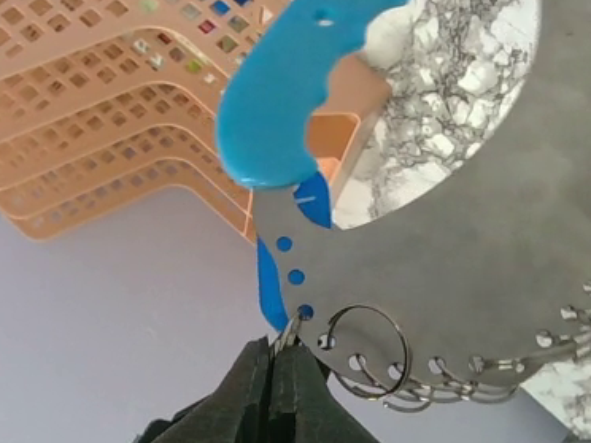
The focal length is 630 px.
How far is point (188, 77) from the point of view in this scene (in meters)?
0.597

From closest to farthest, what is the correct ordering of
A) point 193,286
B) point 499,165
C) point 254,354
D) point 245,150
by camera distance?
point 254,354, point 245,150, point 499,165, point 193,286

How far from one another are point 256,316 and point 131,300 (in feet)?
0.525

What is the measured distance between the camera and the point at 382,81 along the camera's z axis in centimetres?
52.5

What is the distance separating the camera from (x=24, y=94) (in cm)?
57.3

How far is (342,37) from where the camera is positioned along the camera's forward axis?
0.589ft

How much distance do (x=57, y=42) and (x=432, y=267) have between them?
16.74 inches

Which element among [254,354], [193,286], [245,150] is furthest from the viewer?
[193,286]

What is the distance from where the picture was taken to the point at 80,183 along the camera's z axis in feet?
2.348

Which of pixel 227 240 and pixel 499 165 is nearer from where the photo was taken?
pixel 499 165

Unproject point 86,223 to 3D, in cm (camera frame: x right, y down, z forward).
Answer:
(-27.1, 0.3, 81.9)

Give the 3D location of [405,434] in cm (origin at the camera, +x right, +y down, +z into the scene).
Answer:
(14.0, 27.0, 77.1)

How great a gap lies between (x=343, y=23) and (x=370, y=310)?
0.265 feet

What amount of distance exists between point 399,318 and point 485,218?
0.040 m

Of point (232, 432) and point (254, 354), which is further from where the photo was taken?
point (254, 354)

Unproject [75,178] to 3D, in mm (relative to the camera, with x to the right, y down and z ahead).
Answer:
(-248, -47, 715)

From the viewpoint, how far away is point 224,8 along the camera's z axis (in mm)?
539

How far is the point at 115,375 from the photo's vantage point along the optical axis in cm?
75.8

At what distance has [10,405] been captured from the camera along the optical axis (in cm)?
73.4

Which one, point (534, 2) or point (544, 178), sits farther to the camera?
point (534, 2)

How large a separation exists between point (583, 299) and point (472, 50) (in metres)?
0.298

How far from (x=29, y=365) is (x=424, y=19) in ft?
1.981

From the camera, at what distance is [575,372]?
2.111ft
